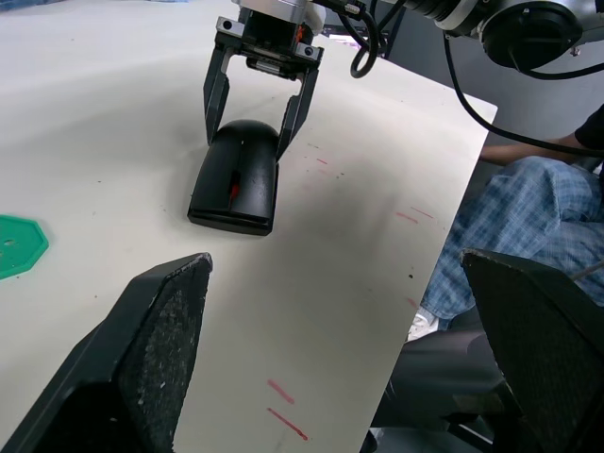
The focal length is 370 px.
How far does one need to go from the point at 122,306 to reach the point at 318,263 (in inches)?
7.53

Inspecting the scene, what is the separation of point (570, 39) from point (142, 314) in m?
0.342

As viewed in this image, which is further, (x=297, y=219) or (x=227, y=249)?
(x=297, y=219)

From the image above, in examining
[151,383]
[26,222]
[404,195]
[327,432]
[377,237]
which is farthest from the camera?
[404,195]

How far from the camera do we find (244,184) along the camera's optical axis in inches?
10.20

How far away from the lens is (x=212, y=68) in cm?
26.8

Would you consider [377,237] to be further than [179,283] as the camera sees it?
Yes

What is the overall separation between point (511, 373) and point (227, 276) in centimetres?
17.1

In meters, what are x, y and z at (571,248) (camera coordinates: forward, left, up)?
(0.797, -0.577, -0.065)

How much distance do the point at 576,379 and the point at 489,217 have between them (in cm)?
92.0

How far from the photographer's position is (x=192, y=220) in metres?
0.245

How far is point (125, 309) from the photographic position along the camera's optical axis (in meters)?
0.065

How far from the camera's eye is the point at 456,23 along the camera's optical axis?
30.0cm

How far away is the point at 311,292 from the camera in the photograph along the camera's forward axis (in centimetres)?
23.0

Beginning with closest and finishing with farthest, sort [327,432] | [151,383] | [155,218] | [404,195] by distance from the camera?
[151,383], [327,432], [155,218], [404,195]

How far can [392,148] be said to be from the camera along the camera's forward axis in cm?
43.1

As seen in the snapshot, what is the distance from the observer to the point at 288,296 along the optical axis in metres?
0.223

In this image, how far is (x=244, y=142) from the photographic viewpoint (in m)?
0.285

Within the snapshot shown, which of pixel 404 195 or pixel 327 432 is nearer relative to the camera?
pixel 327 432

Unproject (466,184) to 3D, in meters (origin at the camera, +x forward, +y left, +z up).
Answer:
(0.407, -0.176, 0.039)

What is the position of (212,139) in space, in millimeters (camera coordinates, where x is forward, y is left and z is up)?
(292, 76, 64)

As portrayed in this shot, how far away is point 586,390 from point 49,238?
0.827ft

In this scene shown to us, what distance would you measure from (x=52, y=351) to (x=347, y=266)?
0.577ft
